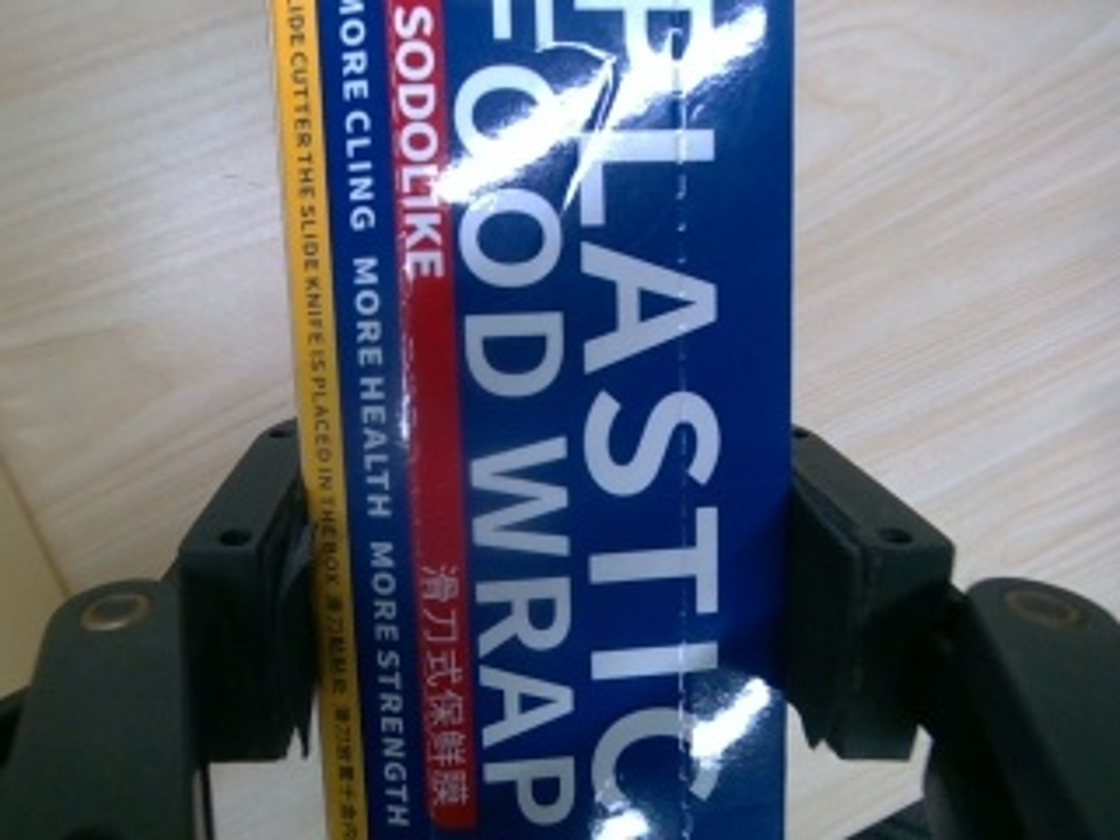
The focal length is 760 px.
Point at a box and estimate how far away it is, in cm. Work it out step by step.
Location: (537, 148)
Endpoints: (302, 420), (785, 420)
Apparent size = 785 - 302 = 483 px
True size ≈ 5.3 cm
Depth = focal length * true size / apparent size = 760 * 5.3 / 483 = 8.3 cm
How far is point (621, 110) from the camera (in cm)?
7.8
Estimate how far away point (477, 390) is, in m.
0.082
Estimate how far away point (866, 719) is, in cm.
7.6
